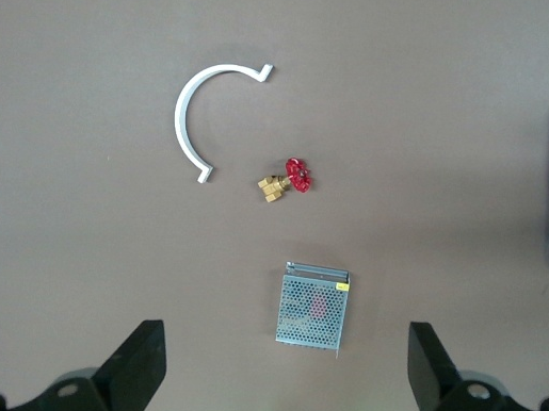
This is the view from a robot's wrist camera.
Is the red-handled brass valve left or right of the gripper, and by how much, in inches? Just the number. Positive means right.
-1.9

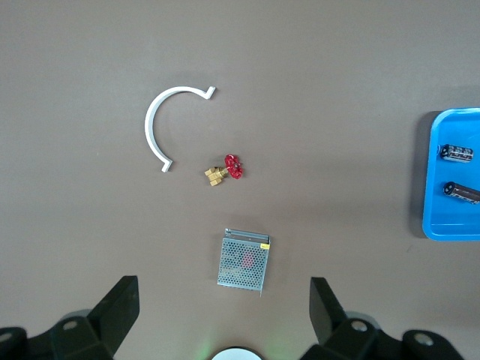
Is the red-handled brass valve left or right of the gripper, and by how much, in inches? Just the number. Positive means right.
-1.8

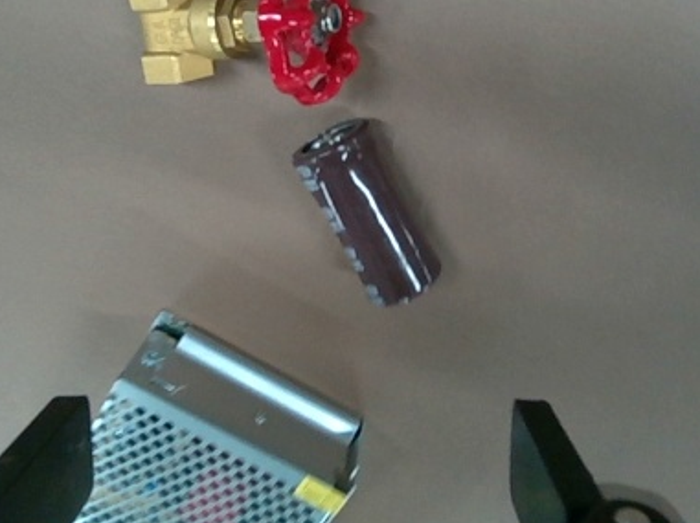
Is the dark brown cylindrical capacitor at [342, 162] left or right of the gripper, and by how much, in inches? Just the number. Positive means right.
0.4

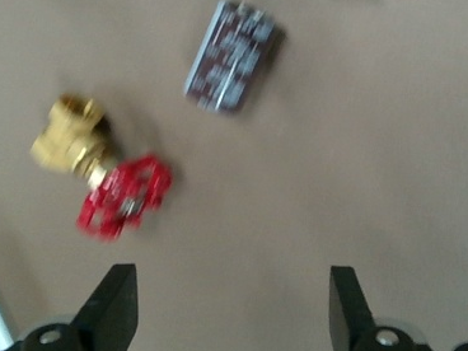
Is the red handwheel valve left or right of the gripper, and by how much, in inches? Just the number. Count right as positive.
-2.0

